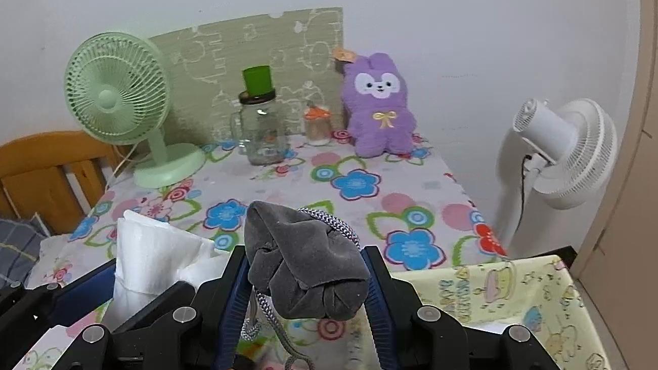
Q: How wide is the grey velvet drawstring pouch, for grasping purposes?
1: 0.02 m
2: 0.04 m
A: 2
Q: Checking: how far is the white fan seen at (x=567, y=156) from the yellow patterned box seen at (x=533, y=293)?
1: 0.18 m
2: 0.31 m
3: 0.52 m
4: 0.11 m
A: 3
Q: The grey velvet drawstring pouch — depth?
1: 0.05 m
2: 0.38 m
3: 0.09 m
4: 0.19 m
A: 3
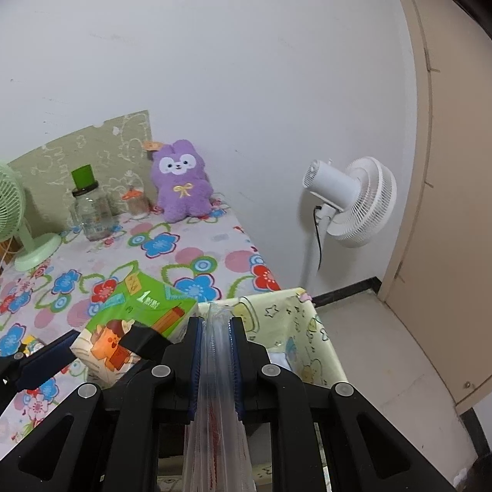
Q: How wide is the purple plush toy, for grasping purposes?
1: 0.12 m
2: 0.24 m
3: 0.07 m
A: 1
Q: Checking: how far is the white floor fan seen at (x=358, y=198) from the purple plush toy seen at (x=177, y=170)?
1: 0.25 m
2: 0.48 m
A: 2
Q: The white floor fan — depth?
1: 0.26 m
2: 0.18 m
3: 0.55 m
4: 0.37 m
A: 3
